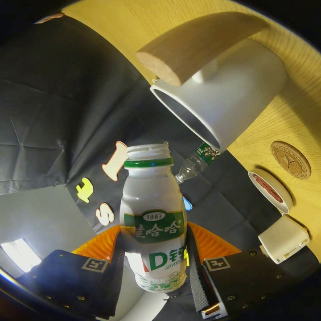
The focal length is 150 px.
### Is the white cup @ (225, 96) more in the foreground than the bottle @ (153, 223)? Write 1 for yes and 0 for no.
1

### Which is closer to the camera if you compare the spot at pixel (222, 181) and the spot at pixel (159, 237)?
The nearer one is the spot at pixel (159, 237).

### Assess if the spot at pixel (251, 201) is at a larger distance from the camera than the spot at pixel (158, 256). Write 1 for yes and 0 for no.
1

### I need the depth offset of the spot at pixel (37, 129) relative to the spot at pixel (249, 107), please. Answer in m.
0.727 meters behind.

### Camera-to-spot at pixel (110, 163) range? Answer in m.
Maybe 1.018 meters.

